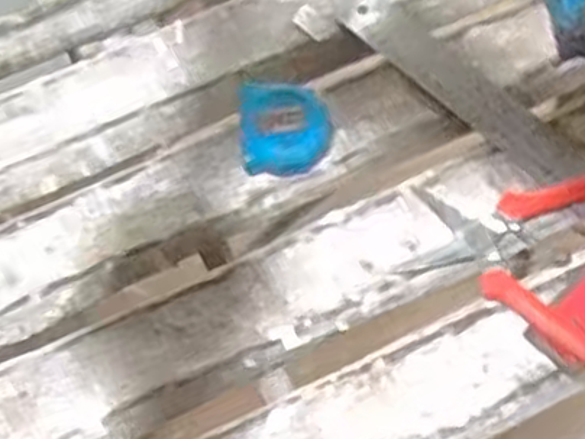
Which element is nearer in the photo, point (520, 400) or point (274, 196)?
point (520, 400)

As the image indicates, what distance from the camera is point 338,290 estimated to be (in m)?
0.660

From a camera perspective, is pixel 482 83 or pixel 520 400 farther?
pixel 482 83

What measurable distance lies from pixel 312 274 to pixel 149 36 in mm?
231

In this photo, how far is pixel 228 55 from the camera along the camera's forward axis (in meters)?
0.742

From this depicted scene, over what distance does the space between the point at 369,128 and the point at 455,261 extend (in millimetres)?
116

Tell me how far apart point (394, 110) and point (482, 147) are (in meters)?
0.068

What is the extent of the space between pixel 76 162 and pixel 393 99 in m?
0.232

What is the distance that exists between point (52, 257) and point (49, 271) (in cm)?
1.1

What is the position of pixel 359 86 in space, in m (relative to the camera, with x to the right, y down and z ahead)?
(0.049, -0.098, 0.736)

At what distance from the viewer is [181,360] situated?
656 millimetres

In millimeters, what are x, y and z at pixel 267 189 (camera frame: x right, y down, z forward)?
(-17, -21, 696)

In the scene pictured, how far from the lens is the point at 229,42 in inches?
29.33

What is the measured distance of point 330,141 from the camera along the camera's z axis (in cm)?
70.1

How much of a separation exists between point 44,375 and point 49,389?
0.034 feet

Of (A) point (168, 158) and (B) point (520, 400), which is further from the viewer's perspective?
(A) point (168, 158)

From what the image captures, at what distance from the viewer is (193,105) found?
2.400 feet

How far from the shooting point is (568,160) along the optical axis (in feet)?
2.244

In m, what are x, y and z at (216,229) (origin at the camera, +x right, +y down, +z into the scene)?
(-0.052, 0.007, 0.695)

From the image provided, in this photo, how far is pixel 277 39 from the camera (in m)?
0.744

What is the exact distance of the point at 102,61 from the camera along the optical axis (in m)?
0.753
